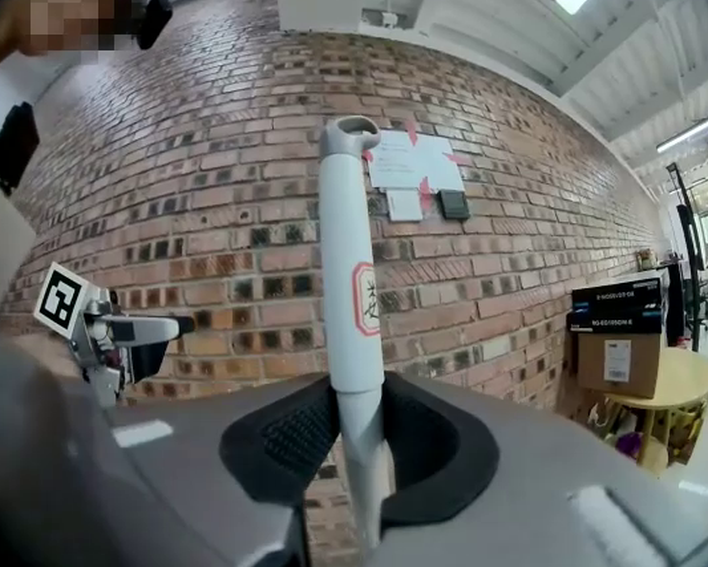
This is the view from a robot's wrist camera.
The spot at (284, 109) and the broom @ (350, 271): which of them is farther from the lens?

spot at (284, 109)

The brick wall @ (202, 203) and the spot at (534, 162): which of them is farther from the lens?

spot at (534, 162)

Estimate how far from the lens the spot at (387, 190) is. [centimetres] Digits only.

49.0

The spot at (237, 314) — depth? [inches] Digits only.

16.5

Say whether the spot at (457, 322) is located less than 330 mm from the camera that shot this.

Nope

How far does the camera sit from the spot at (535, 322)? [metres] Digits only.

0.516

